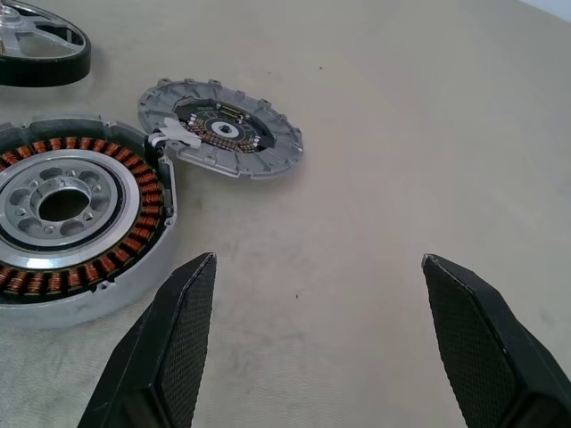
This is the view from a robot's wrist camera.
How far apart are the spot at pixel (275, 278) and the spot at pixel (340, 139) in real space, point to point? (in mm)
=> 115 millimetres.
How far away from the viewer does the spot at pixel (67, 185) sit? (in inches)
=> 5.9 inches.
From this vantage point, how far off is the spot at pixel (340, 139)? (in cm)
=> 23.9 centimetres.
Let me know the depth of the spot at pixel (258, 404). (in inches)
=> 5.4 inches.
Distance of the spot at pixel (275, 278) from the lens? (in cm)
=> 16.9 centimetres.
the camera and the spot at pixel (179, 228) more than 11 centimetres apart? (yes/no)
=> Yes.
